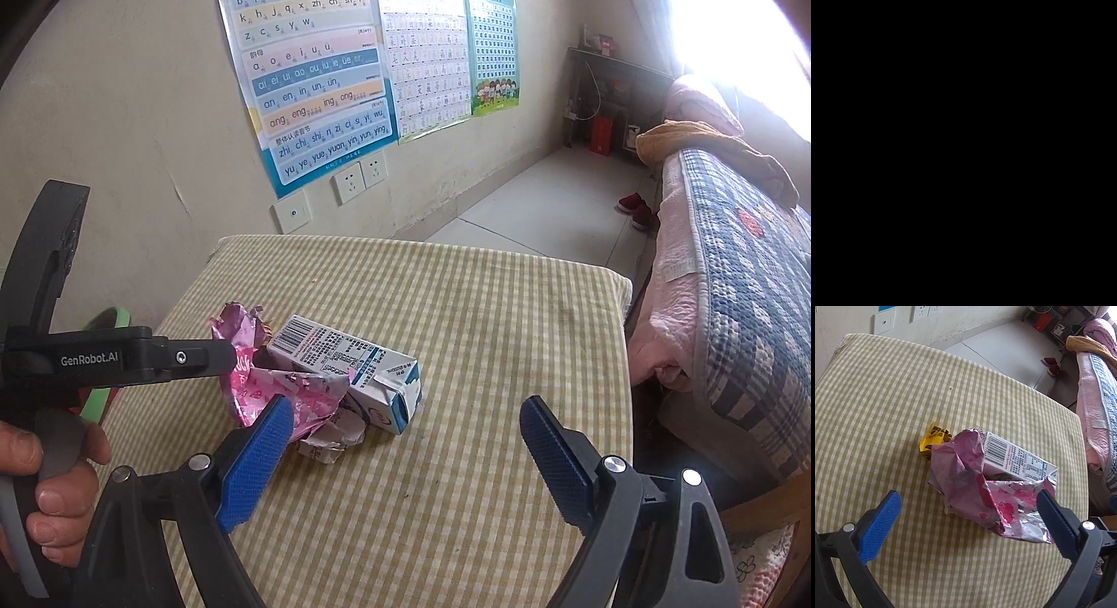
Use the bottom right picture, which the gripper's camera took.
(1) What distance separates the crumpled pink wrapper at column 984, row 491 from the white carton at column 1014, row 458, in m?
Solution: They're about 0.064m apart.
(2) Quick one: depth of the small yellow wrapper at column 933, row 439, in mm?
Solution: That's 172mm.
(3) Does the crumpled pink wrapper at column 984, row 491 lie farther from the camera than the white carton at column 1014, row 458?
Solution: No
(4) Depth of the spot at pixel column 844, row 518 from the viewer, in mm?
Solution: The camera is 143mm from the spot at pixel column 844, row 518.
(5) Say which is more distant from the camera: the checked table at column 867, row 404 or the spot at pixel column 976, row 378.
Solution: The spot at pixel column 976, row 378 is deeper.
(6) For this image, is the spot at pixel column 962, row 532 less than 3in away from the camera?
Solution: No
